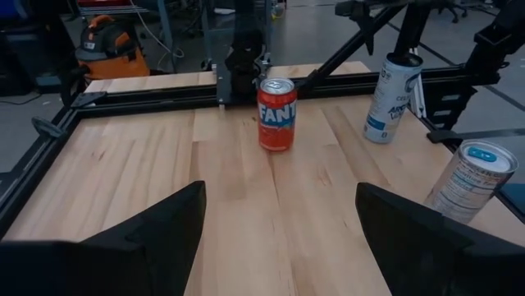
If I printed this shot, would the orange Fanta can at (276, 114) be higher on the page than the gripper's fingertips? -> Yes.
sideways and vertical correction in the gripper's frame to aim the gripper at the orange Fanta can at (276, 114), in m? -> You'd move 0.007 metres right and 0.036 metres down.
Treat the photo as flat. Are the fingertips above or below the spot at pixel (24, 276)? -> In the photo, the fingertips are above the spot at pixel (24, 276).
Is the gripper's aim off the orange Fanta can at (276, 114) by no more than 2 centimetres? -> No.
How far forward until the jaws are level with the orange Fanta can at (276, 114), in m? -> 0.325 metres from the fingertips.
